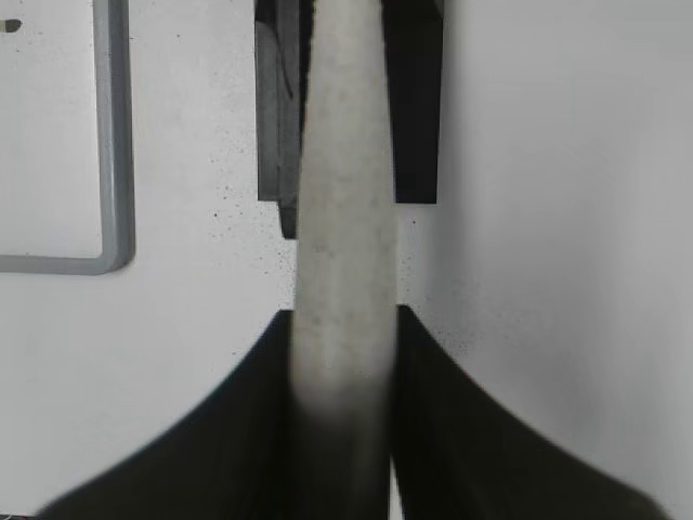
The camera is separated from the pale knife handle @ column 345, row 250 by 8.8 cm.
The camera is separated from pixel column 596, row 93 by 22.3 cm.
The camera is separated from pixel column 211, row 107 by 23.0 cm.
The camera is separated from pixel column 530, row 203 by 23.2 cm.
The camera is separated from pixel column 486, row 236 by 23.5 cm.
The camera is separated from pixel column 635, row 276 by 23.6 cm.
